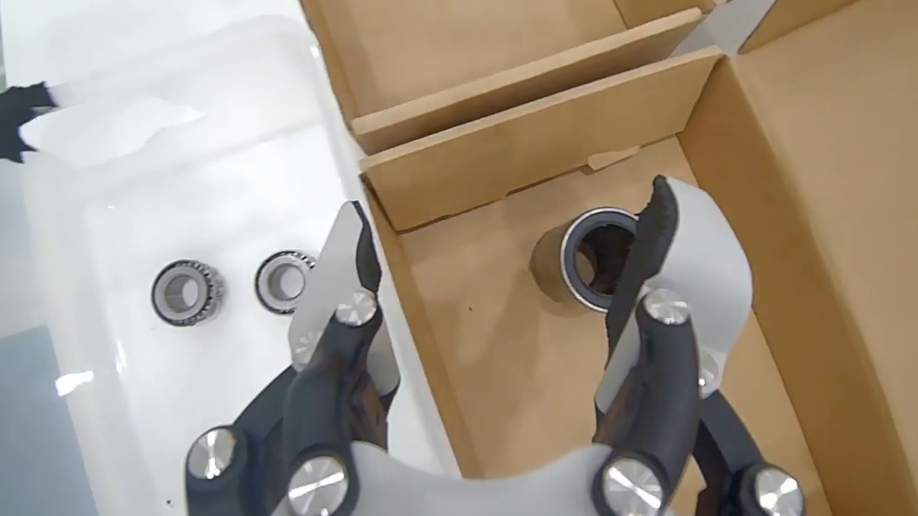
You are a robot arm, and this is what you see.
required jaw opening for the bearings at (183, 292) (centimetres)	3.9
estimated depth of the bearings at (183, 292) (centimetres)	24.3
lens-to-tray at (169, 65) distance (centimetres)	18.2
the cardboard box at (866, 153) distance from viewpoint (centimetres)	19.7
